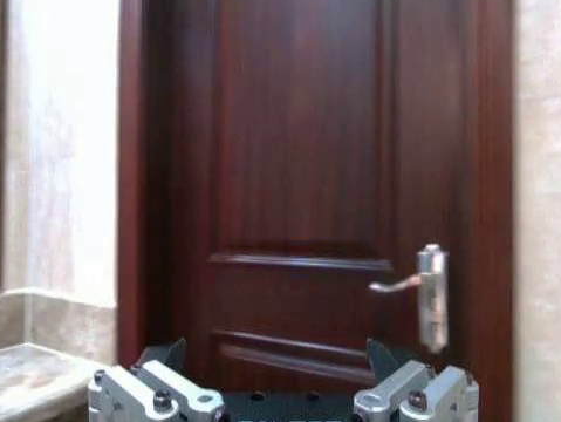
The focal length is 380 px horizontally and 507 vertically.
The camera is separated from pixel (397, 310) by 73cm.
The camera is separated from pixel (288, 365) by 82cm.
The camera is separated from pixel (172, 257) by 97cm.
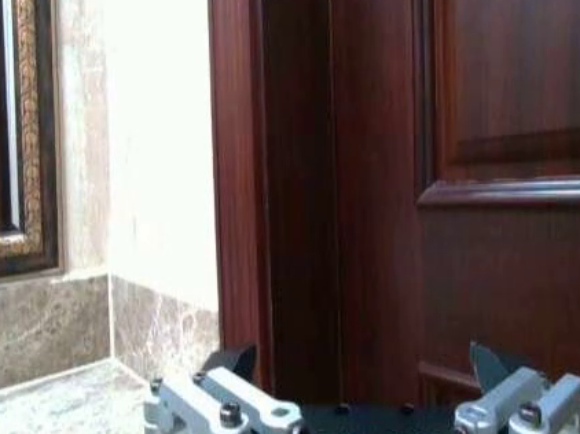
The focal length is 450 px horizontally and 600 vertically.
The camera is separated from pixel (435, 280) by 42cm.
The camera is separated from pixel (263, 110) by 47cm.
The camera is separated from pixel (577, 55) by 31cm.
